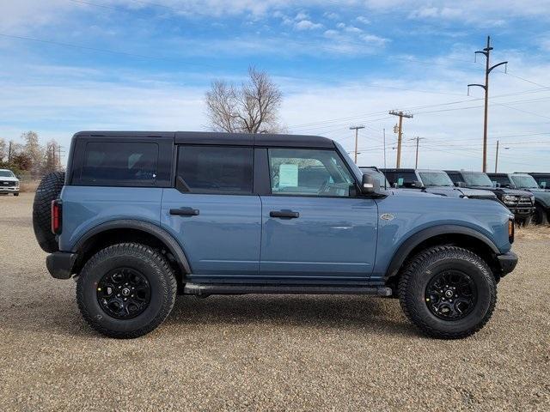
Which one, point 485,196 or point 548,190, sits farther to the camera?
point 548,190

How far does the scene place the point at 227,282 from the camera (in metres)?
4.45

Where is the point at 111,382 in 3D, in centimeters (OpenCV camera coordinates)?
(-117, 127, 345)

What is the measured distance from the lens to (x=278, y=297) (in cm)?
592

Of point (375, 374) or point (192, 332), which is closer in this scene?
point (375, 374)

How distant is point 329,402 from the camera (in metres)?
3.17

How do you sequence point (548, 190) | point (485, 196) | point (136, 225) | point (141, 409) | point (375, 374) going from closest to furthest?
point (141, 409) → point (375, 374) → point (136, 225) → point (485, 196) → point (548, 190)

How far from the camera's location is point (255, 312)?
17.2 feet

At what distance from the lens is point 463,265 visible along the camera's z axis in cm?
438

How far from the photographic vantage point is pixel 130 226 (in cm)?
426

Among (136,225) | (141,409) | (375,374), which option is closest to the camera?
(141,409)

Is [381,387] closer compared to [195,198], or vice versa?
[381,387]

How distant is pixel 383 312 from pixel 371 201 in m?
1.52

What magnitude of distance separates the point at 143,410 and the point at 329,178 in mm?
2554

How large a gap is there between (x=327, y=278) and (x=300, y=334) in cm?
59

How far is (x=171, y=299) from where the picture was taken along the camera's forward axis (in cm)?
433

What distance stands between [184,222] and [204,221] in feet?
0.59

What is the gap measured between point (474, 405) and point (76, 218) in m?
3.47

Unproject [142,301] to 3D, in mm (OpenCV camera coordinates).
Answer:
(-1199, 865, 4344)

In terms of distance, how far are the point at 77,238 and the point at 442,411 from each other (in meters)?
3.23

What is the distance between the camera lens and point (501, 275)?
4.75 m

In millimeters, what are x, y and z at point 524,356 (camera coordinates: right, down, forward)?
(2075, 1254, 3998)

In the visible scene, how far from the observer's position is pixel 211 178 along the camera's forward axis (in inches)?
176
